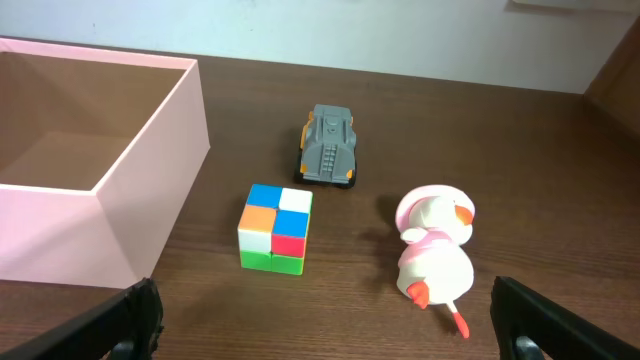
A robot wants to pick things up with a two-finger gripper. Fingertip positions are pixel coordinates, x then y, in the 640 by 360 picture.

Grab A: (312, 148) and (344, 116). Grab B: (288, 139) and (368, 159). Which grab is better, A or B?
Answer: B

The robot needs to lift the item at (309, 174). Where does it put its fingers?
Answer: [[295, 139], [362, 148]]

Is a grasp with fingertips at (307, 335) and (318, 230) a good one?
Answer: No

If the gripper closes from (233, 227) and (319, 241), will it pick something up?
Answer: Yes

